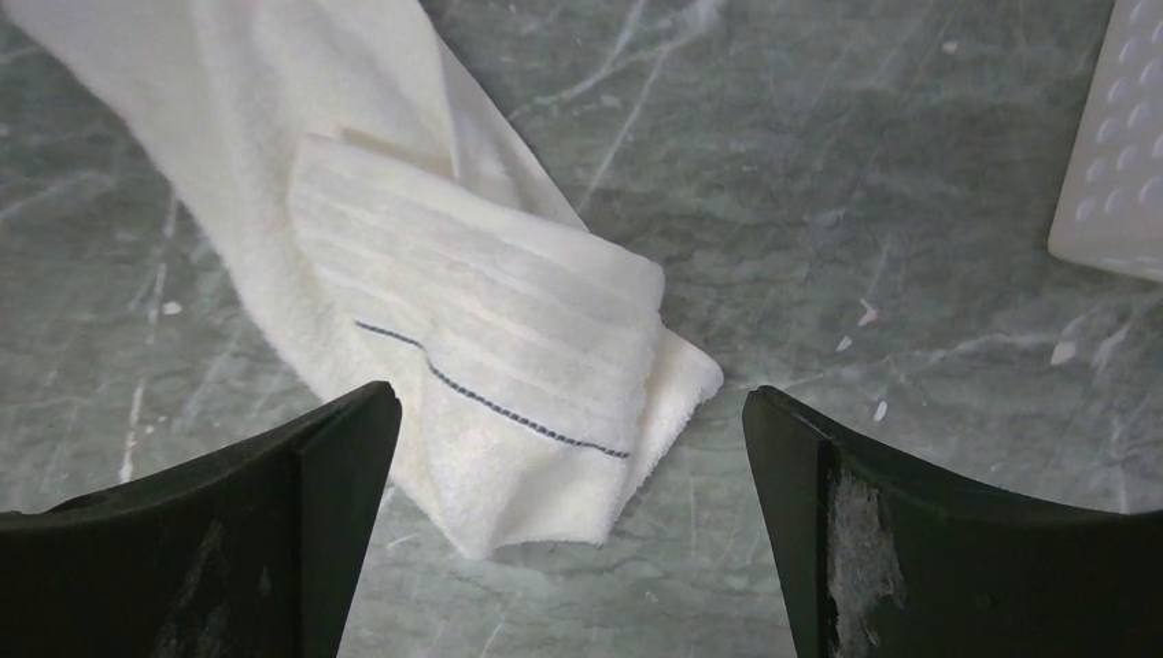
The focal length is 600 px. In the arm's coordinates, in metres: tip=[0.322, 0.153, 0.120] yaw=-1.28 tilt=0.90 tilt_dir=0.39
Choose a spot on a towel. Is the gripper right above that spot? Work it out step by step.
Towel: at (466, 322)
Going straight down, the gripper lands at: (601, 381)
Error right in the image ~ -0.049 m
Error up in the image ~ 0.022 m
Image right, in the arm's axes = (cos(yaw), sin(yaw)) = (cos(-1.28), sin(-1.28)) = (0.287, -0.958)
Image up, in the arm's axes = (-sin(yaw), cos(yaw)) = (0.958, 0.287)
Move = error right * image right + error up * image up = -0.049 * (0.287, -0.958) + 0.022 * (0.958, 0.287) = (0.007, 0.053) m
Goal = tip + move = (0.322, 0.153) + (0.007, 0.053) = (0.329, 0.206) m
Length of the move = sqrt(0.007**2 + 0.053**2) = 0.053 m
Lined up (within 0.02 m)? 0.053 >= 0.02, so no
